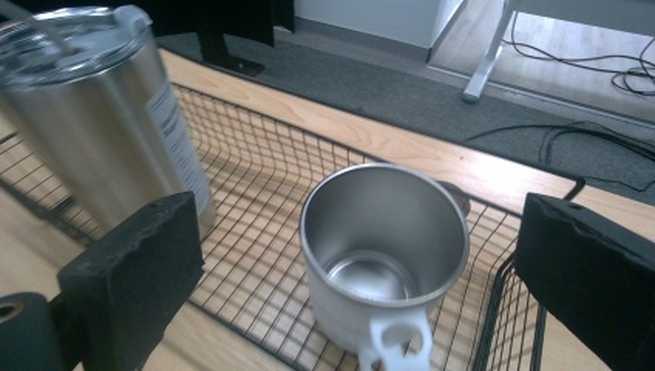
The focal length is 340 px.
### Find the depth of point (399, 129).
0.38 meters

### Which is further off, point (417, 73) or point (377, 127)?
Point (417, 73)

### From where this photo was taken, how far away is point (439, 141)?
0.37 meters

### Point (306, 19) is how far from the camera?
1.89 meters

